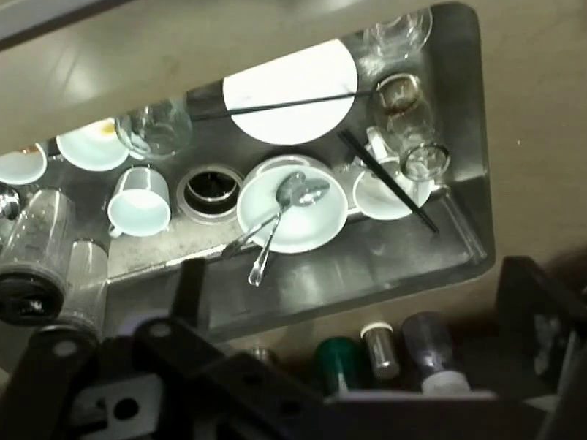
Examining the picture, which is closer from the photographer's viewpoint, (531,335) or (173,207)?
(531,335)

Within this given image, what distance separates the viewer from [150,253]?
2.956 feet

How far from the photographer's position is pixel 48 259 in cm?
68.8

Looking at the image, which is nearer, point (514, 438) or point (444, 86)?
point (514, 438)

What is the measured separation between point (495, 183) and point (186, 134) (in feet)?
1.277

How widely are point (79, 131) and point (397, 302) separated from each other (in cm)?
49.1

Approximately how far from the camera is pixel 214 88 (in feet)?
2.163

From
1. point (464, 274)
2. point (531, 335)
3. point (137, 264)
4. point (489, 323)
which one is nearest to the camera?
point (531, 335)

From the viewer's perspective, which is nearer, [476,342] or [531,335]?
[531,335]

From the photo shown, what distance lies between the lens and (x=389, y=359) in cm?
74.6

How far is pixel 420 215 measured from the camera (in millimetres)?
790

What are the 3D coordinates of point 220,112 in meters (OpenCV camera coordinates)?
(-0.092, -0.135, 0.670)

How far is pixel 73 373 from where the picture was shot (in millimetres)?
97

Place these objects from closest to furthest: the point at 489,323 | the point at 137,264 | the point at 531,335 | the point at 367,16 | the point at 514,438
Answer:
the point at 514,438, the point at 531,335, the point at 367,16, the point at 489,323, the point at 137,264

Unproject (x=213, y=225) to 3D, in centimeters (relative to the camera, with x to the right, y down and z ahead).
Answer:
(-13.2, 0.9, 87.3)

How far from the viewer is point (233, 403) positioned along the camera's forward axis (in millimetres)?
85

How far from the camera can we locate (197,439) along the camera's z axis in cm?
9.5

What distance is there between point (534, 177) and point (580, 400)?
1.953ft

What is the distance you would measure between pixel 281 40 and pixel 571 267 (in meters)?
0.515

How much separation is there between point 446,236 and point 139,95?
19.95 inches

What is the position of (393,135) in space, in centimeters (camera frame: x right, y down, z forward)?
(12.6, -10.7, 69.1)

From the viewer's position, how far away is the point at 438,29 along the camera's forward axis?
61.3 centimetres

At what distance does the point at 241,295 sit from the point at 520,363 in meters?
0.417
